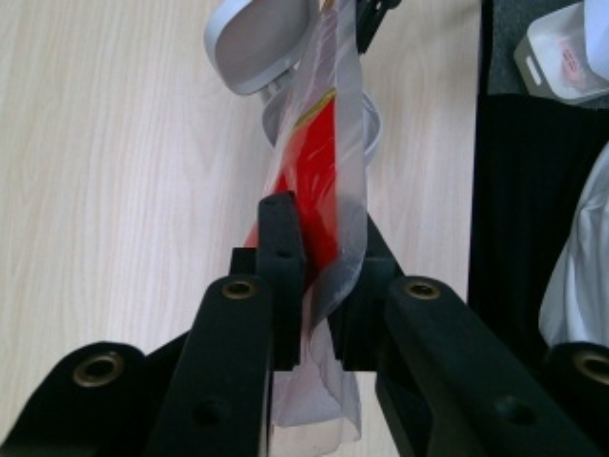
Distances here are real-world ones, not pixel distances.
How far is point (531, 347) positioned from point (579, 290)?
0.263 ft

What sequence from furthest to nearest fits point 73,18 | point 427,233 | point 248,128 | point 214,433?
point 73,18, point 248,128, point 427,233, point 214,433

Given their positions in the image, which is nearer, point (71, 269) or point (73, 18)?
point (71, 269)

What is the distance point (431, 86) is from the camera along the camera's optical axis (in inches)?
15.25

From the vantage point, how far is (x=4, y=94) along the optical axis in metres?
0.422

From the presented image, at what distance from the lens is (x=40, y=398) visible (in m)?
0.053

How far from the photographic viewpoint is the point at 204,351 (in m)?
0.061

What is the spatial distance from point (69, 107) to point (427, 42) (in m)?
0.363

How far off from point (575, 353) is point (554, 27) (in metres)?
1.116

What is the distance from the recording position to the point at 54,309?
15.18 inches

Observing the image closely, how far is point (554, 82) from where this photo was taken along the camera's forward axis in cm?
92.1

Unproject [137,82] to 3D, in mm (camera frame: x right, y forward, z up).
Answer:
(-170, 412, 149)

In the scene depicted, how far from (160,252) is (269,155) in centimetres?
13.8

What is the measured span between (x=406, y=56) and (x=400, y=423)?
0.382 m

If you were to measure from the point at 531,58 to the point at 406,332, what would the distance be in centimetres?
108.0

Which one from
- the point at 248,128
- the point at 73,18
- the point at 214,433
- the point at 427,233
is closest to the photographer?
the point at 214,433

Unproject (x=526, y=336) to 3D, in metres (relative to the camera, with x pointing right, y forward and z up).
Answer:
(0.223, 0.428, -0.109)

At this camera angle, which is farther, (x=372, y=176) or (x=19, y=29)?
(x=19, y=29)

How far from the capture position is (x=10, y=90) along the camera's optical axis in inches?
16.62

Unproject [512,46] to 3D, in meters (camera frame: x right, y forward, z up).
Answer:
(0.503, 1.024, 0.440)

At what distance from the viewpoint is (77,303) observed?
38.5 centimetres

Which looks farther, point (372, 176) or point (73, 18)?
point (73, 18)

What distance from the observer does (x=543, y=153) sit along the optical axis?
1.476 feet
